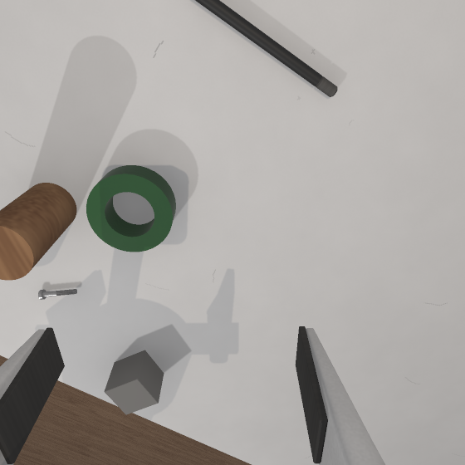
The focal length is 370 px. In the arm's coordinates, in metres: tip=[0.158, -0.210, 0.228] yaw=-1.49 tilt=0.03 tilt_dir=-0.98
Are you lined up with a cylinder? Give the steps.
Cylinder: pixel (32, 227)
Spot straight below the gripper: (201, 190)
Error right in the picture ≈ -0.090 m
Error up in the picture ≈ -0.001 m
Picture right, in the arm's axes = (cos(yaw), sin(yaw)) = (cos(-1.49), sin(-1.49)) = (0.081, -0.997)
Picture up, in the arm's axes = (-sin(yaw), cos(yaw)) = (0.997, 0.081)
Move = error right * picture right + error up * picture up = -0.090 * (0.081, -0.997) + (-0.001) * (0.997, 0.081) = (-0.008, 0.090) m
Goal = tip + move = (0.158, -0.210) + (-0.008, 0.090) = (0.150, -0.120) m
Distance to move = sqrt((-0.008)^2 + 0.090^2) = 0.090 m
Lined up (within 0.02 m)? 0.090 >= 0.02, so no
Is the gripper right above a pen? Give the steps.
Pen: pixel (269, 46)
Spot straight below the gripper: (201, 190)
Error right in the picture ≈ 0.042 m
Error up in the picture ≈ 0.088 m
Picture right, in the arm's axes = (cos(yaw), sin(yaw)) = (cos(-1.49), sin(-1.49)) = (0.081, -0.997)
Picture up, in the arm's axes = (-sin(yaw), cos(yaw)) = (0.997, 0.081)
Move = error right * picture right + error up * picture up = 0.042 * (0.081, -0.997) + 0.088 * (0.997, 0.081) = (0.091, -0.035) m
Goal = tip + move = (0.158, -0.210) + (0.091, -0.035) = (0.249, -0.245) m
Distance to move = sqrt(0.091^2 + (-0.035)^2) = 0.097 m
Lined up (within 0.02 m)? 0.097 >= 0.02, so no
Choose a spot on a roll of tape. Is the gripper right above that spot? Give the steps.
Roll of tape: pixel (124, 229)
Spot straight below the gripper: (201, 190)
Error right in the picture ≈ -0.054 m
Error up in the picture ≈ -0.023 m
Picture right, in the arm's axes = (cos(yaw), sin(yaw)) = (cos(-1.49), sin(-1.49)) = (0.081, -0.997)
Picture up, in the arm's axes = (-sin(yaw), cos(yaw)) = (0.997, 0.081)
Move = error right * picture right + error up * picture up = -0.054 * (0.081, -0.997) + (-0.023) * (0.997, 0.081) = (-0.027, 0.052) m
Goal = tip + move = (0.158, -0.210) + (-0.027, 0.052) = (0.131, -0.158) m
Distance to move = sqrt((-0.027)^2 + 0.052^2) = 0.059 m
Lined up (within 0.02 m)? 0.059 >= 0.02, so no
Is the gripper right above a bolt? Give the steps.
Bolt: pixel (45, 294)
Spot straight below the gripper: (201, 190)
Error right in the picture ≈ -0.124 m
Error up in the picture ≈ -0.080 m
Picture right, in the arm's axes = (cos(yaw), sin(yaw)) = (cos(-1.49), sin(-1.49)) = (0.081, -0.997)
Picture up, in the arm's axes = (-sin(yaw), cos(yaw)) = (0.997, 0.081)
Move = error right * picture right + error up * picture up = -0.124 * (0.081, -0.997) + (-0.080) * (0.997, 0.081) = (-0.090, 0.117) m
Goal = tip + move = (0.158, -0.210) + (-0.090, 0.117) = (0.068, -0.093) m
Distance to move = sqrt((-0.090)^2 + 0.117^2) = 0.148 m
Lined up (within 0.02 m)? 0.148 >= 0.02, so no
